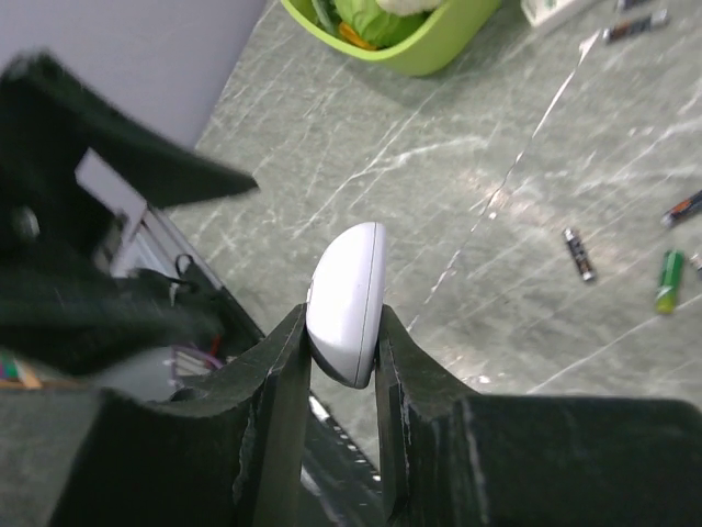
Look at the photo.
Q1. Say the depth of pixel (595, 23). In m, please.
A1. Its depth is about 0.362 m.

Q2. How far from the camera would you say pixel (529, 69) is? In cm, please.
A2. I'd say 39.0 cm.

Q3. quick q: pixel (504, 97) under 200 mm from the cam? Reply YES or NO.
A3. NO

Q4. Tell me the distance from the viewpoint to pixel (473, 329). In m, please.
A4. The depth is 0.375 m.

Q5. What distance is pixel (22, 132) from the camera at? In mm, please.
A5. Pixel (22, 132) sits about 203 mm away.

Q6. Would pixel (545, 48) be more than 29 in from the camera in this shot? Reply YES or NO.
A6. NO

